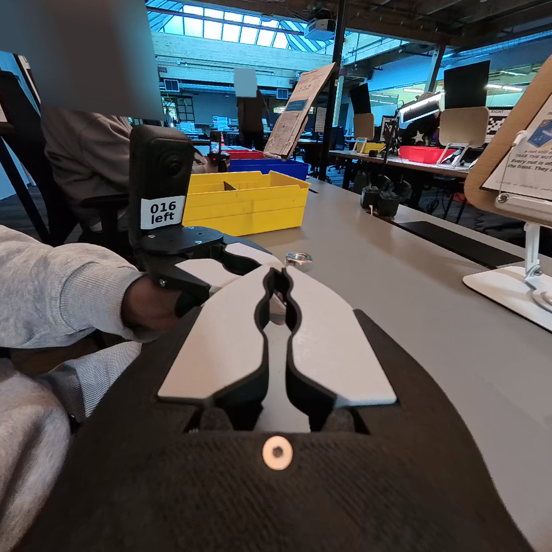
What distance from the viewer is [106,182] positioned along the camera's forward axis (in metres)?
0.911

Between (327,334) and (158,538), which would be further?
(327,334)

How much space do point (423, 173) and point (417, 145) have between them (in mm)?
760

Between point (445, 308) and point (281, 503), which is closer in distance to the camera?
point (281, 503)

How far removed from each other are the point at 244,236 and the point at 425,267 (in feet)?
1.215

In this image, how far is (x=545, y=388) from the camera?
23.5cm

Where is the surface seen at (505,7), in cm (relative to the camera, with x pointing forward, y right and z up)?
(497.5, 457.3, 532.1)

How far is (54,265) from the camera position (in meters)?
0.254

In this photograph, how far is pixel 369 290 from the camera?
1.256 feet

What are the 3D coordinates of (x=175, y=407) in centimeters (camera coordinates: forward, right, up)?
(6.2, -2.5, -3.3)

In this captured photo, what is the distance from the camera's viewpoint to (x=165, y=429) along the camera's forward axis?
57mm

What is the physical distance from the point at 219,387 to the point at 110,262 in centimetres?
27.8

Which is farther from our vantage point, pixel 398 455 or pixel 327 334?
pixel 327 334

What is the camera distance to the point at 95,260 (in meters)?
0.271

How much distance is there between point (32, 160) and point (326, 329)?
1176mm

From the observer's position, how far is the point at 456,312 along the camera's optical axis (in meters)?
0.336

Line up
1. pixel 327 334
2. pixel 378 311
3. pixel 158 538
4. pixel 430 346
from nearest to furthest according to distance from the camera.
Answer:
pixel 158 538 → pixel 327 334 → pixel 430 346 → pixel 378 311

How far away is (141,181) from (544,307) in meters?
0.520

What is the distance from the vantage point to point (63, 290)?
0.250 metres

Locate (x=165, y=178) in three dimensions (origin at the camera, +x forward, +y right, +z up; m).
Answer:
(0.203, -0.088, 0.078)

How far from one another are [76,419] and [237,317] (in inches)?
12.82

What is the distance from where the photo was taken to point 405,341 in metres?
0.290

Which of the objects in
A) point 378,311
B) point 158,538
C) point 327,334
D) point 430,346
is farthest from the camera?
point 378,311
